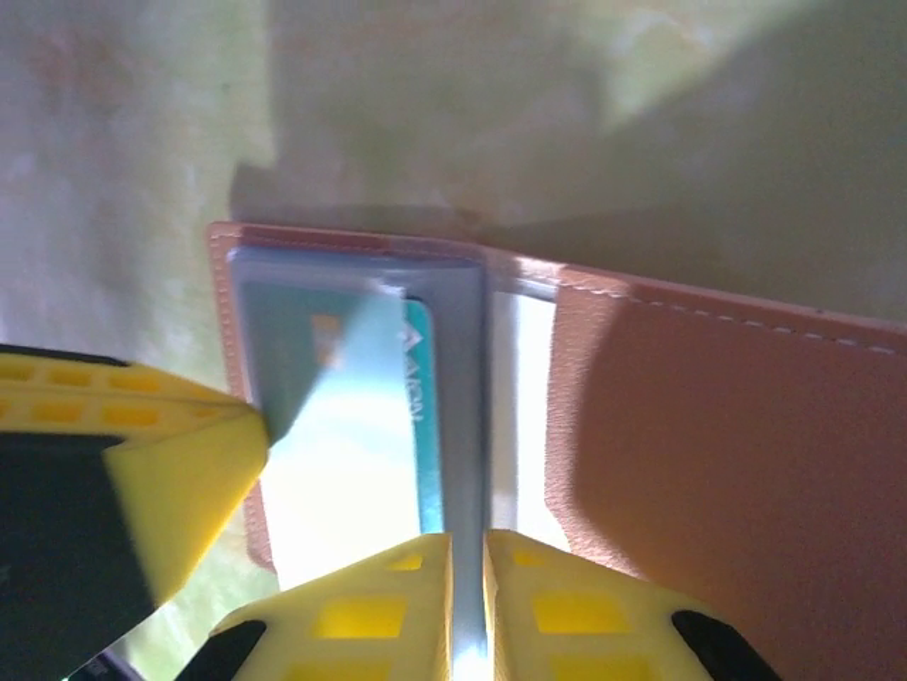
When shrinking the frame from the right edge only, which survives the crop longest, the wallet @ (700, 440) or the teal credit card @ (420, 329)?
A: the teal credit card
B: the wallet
A
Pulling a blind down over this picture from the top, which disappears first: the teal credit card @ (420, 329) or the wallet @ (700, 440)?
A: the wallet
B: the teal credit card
B
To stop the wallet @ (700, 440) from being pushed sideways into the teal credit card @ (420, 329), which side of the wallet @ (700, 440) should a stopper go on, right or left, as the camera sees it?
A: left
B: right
A
